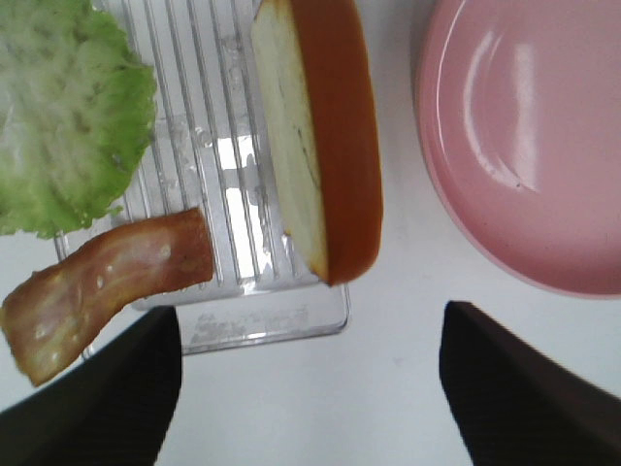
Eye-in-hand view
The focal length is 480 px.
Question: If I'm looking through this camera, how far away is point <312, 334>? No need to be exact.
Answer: About 29 cm

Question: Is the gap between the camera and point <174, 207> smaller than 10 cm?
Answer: Nope

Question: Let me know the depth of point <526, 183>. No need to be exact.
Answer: About 27 cm

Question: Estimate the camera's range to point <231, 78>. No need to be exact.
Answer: About 26 cm

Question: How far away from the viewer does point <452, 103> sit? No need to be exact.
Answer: About 26 cm

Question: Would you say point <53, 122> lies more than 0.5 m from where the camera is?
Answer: Nope

